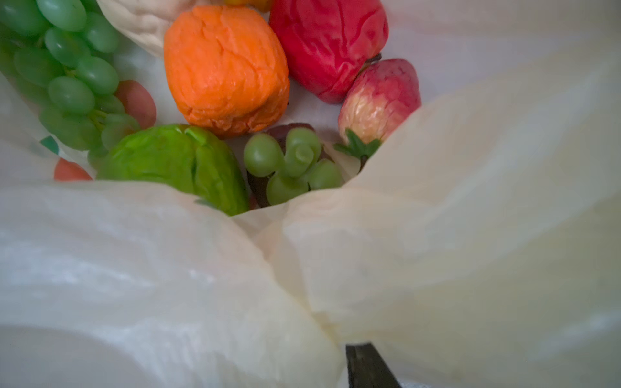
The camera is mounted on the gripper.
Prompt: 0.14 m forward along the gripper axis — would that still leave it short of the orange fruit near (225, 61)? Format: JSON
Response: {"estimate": false}

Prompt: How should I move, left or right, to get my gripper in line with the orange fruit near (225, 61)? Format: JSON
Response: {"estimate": "left"}

